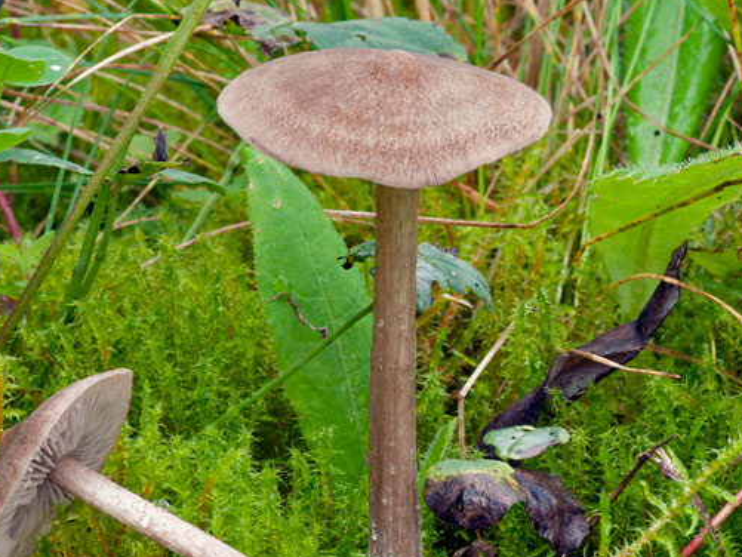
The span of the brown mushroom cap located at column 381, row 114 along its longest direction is 1.5 inches.
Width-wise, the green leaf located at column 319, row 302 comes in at 0.6 inches.
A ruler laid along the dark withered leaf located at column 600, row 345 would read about 1.6 inches.
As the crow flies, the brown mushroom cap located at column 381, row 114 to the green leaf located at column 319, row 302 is 2.3 inches.
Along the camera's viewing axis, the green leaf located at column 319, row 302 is 8.5 inches out.
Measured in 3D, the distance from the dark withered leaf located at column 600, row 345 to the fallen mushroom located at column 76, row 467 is 3.1 inches.
